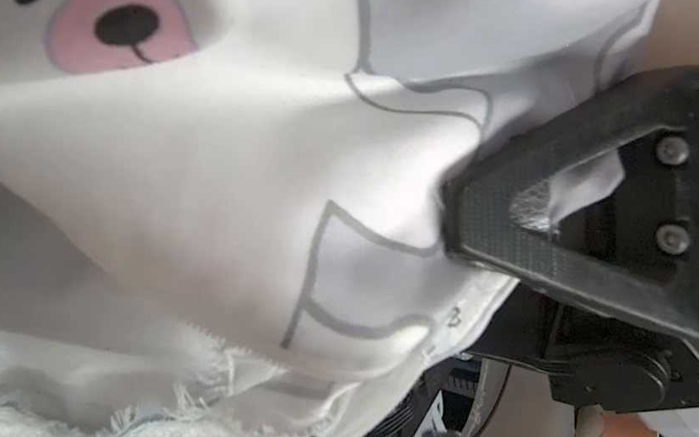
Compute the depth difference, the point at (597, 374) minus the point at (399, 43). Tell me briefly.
0.183 metres more distance.
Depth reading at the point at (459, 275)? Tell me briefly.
About 0.126 metres.
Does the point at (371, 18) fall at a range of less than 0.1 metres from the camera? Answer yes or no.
yes
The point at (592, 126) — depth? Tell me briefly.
I'd estimate 0.131 metres.
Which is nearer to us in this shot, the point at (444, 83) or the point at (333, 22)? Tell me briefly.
The point at (333, 22) is closer.
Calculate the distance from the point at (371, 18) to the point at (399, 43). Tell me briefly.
I get 0.008 metres.
